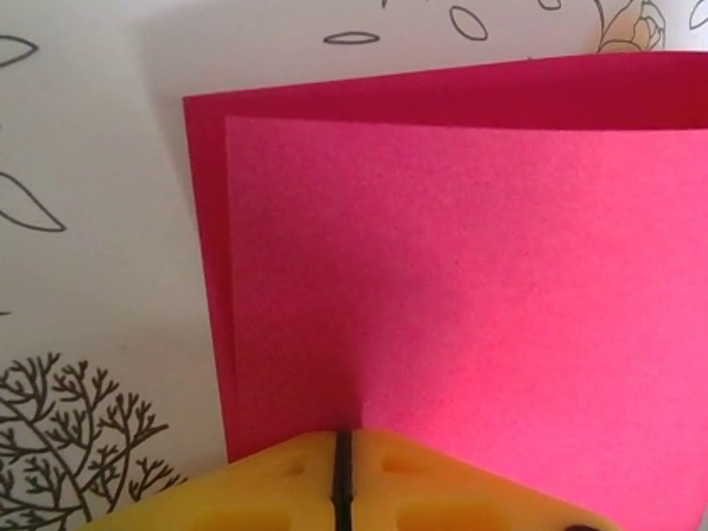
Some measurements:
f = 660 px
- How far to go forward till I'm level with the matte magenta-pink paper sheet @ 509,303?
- 0.7 cm
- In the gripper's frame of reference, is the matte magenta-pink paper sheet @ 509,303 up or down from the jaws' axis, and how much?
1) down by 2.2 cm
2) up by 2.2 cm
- 2
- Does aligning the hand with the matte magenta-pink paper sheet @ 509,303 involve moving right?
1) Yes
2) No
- 1
